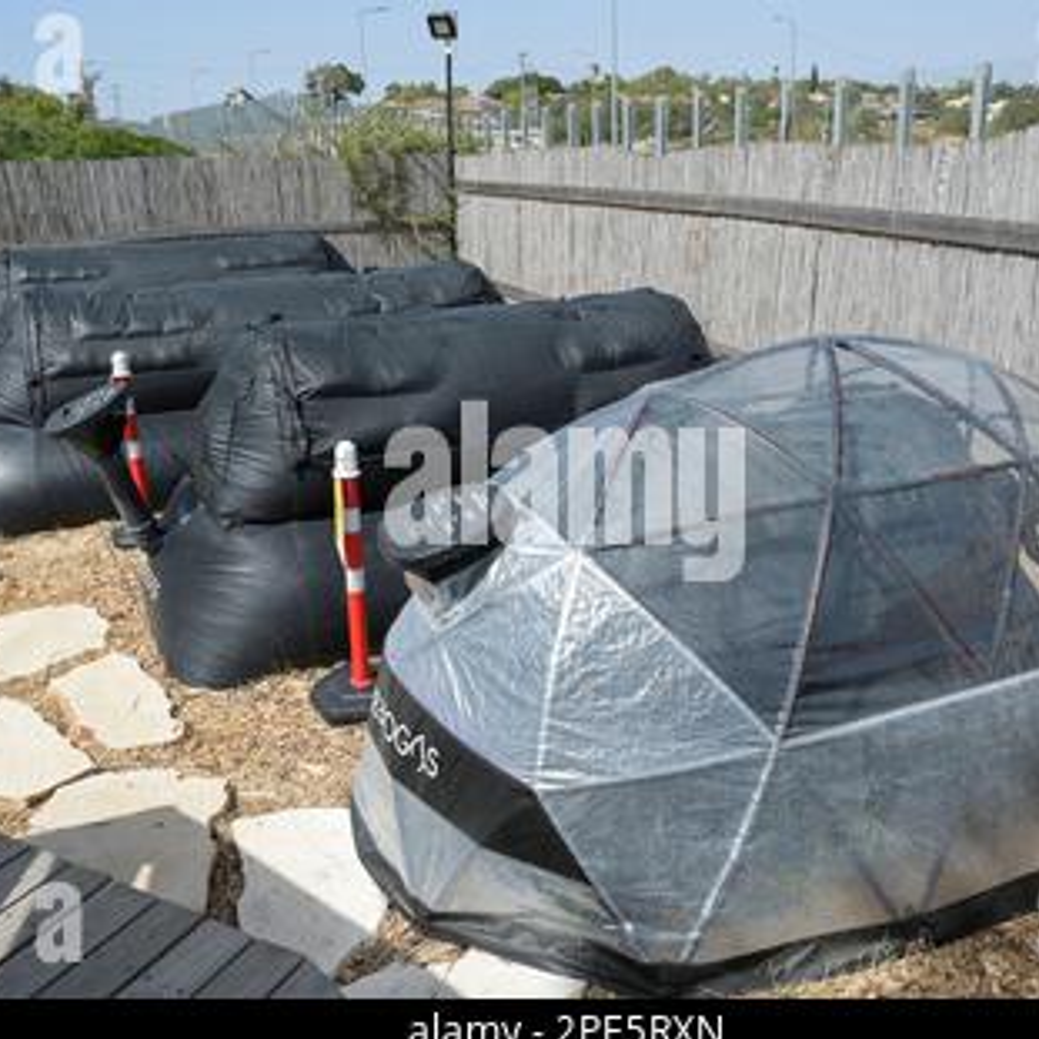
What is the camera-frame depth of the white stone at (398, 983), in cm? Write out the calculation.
Edge pixels: (341, 989), (454, 989)
True size across the line of sight ≈ 32.7 cm
Size in the image = 454 − 341 = 113 px
Focal length ≈ 1090 px
Distance from the camera = focal length × true size / size in the image = 1090 × 32.7 / 113 = 315.4 cm
